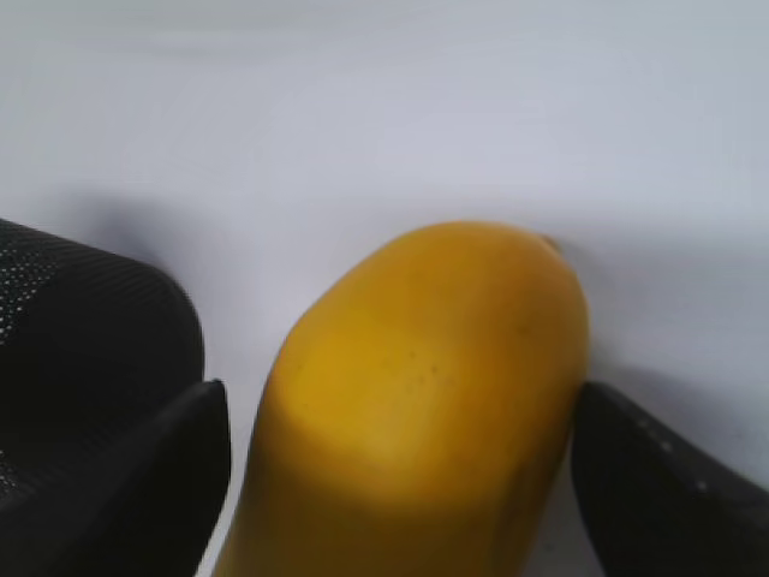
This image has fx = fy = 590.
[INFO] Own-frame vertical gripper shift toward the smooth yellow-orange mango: up
